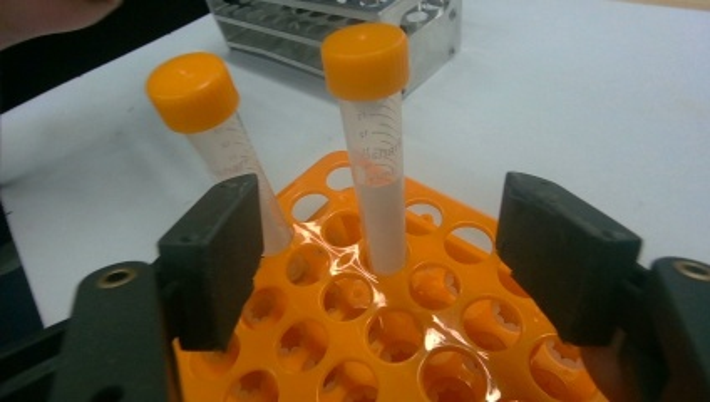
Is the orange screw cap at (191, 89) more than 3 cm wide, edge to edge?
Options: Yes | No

No

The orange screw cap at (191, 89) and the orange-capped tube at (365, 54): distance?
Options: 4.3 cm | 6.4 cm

4.3 cm

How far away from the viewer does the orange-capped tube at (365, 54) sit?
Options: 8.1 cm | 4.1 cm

8.1 cm

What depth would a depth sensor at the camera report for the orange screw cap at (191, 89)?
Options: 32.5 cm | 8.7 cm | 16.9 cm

8.7 cm

